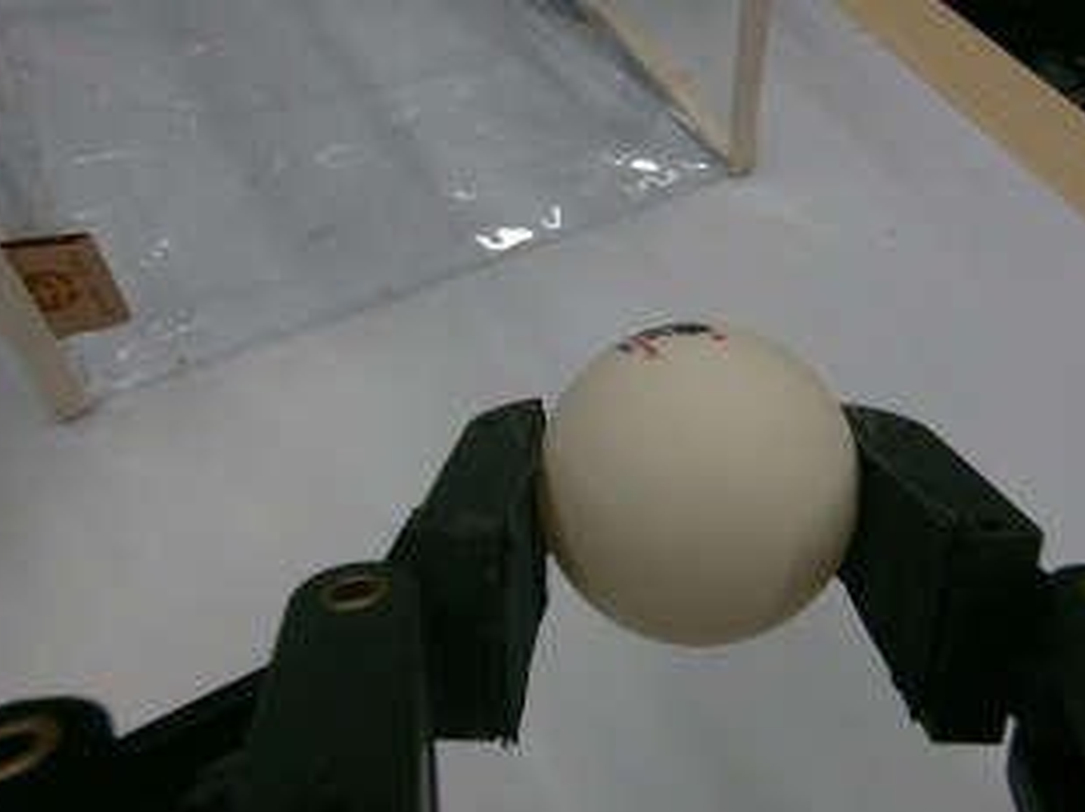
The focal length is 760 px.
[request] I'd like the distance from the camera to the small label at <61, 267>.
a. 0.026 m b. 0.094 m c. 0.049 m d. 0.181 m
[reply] d.
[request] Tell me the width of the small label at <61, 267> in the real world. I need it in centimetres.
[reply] 1.9 cm
